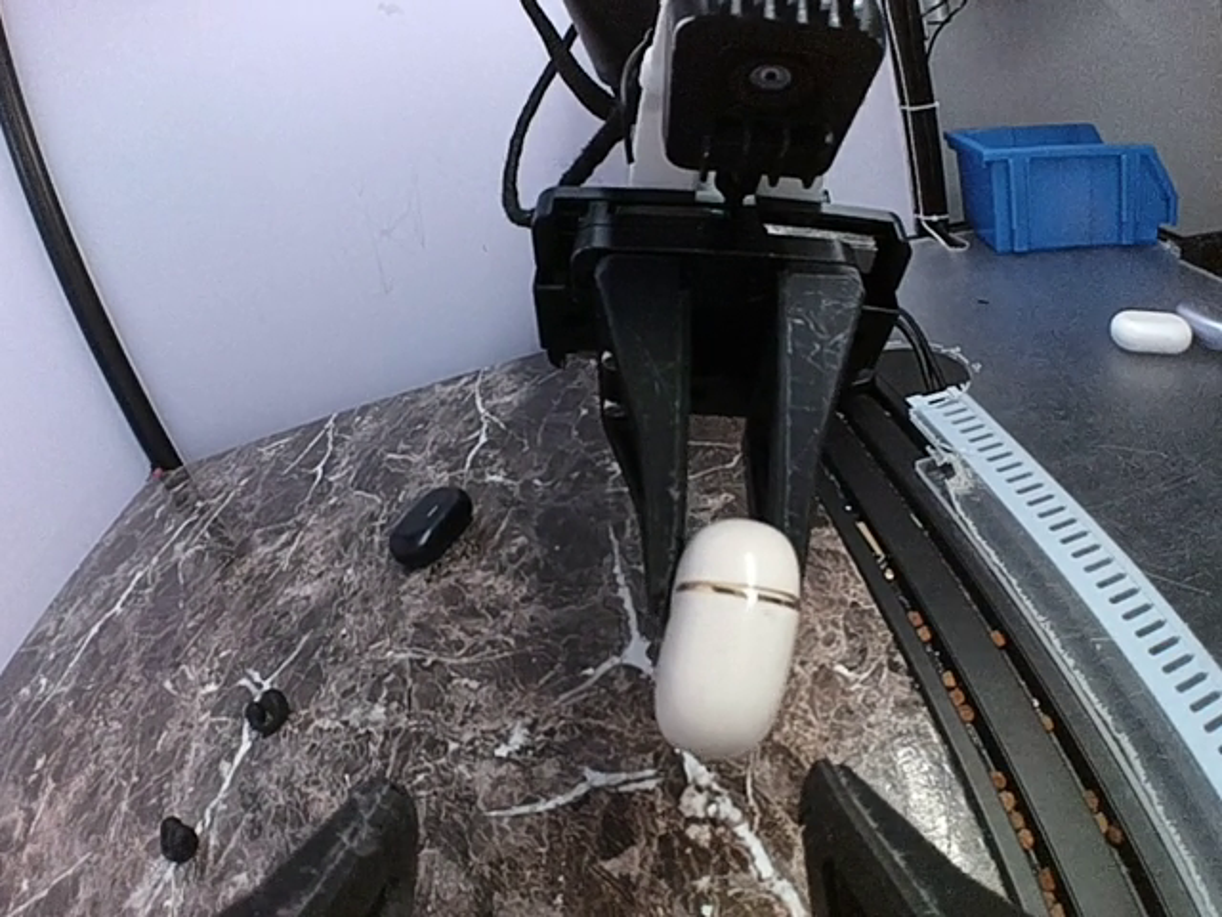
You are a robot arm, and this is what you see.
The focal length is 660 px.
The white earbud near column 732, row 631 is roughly 2.1 cm across.
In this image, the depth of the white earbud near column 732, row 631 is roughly 10.1 cm.
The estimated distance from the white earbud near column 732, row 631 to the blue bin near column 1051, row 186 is 66.8 cm.
